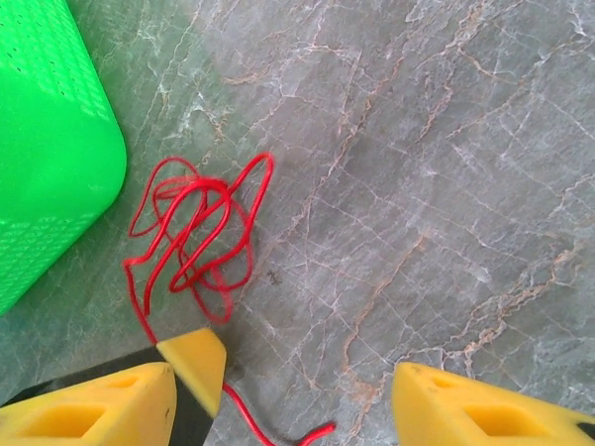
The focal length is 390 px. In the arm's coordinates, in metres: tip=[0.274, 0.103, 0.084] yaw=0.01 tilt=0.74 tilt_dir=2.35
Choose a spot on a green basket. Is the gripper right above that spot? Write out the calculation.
Green basket: at (44, 153)
Spot straight below the gripper: (380, 331)
Error right in the image ≈ -0.131 m
Error up in the image ≈ 0.075 m
Image right, in the arm's axes = (cos(yaw), sin(yaw)) = (cos(0.01), sin(0.01)) = (1.000, 0.010)
Image up, in the arm's axes = (-sin(yaw), cos(yaw)) = (-0.010, 1.000)
Move = error right × image right + error up × image up = -0.131 × (1.000, 0.010) + 0.075 × (-0.010, 1.000) = (-0.132, 0.074) m
Target = tip + move = (0.274, 0.103) + (-0.132, 0.074) = (0.142, 0.177) m
Length of the move = √((-0.132)² + 0.074²) = 0.151 m
Lined up (within 0.02 m)? 0.151 ≥ 0.02, so no
